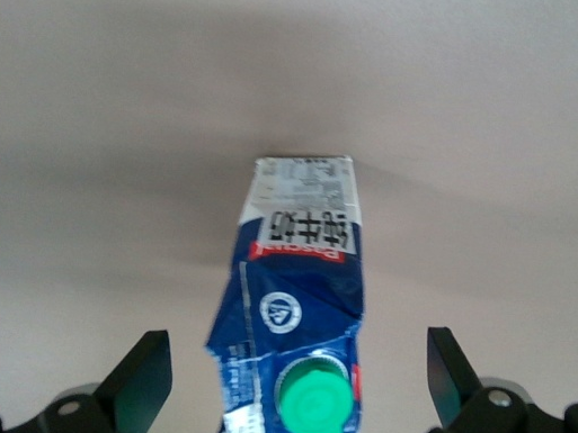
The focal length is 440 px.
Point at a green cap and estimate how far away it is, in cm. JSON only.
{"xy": [314, 394], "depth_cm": 17.5}
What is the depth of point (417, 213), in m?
0.368
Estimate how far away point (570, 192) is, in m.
0.364
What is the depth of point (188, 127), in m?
0.338
